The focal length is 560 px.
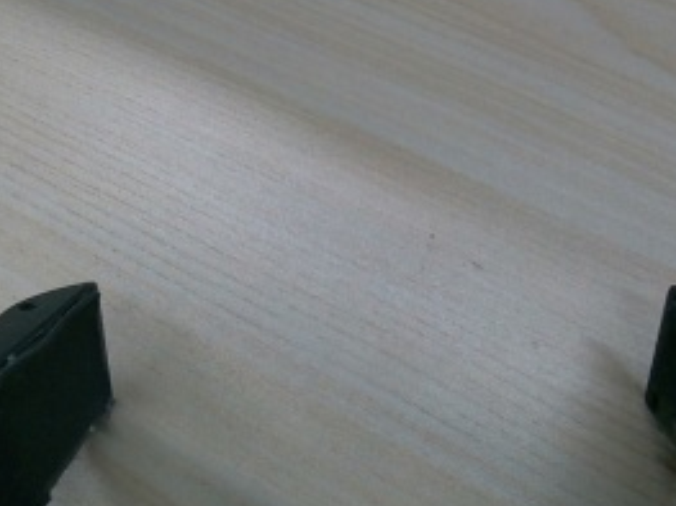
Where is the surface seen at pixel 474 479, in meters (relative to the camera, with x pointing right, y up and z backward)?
(0.024, -0.040, -0.097)

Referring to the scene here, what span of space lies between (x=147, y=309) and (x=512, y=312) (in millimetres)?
74

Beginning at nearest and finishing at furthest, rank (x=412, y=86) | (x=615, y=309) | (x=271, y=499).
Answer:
(x=271, y=499)
(x=615, y=309)
(x=412, y=86)

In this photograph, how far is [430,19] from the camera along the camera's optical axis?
6.06 inches

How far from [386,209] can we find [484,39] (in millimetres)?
61

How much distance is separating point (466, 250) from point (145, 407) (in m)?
0.072

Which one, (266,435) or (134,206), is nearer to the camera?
(266,435)

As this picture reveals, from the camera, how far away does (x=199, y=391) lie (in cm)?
10.4

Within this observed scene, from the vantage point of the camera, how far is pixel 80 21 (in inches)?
5.88

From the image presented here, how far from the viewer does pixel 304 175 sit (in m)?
0.128

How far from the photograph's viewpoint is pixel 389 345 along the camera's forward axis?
0.358 ft

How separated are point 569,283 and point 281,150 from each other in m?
0.070

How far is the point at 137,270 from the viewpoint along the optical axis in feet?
0.381

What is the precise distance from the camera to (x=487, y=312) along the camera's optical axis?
113mm

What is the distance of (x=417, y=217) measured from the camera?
0.406ft

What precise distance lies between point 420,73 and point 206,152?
0.190 ft

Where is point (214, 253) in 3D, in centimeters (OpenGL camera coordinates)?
(-2.6, 0.0, -11.9)

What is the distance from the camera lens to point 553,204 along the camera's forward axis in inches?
4.99

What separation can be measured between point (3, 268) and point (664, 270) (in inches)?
5.50

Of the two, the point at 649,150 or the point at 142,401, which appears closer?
the point at 142,401

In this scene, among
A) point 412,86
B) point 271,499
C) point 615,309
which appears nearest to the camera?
point 271,499

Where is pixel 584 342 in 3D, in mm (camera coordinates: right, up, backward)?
(49, -18, -111)
